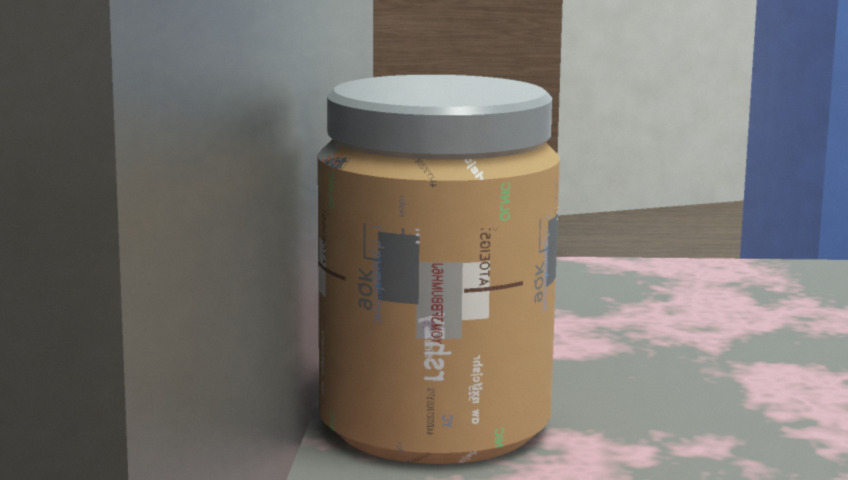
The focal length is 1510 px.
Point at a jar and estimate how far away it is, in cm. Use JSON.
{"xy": [437, 266], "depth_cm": 42.9}
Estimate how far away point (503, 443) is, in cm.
44.9
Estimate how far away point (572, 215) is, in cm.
373.8
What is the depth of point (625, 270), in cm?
66.4
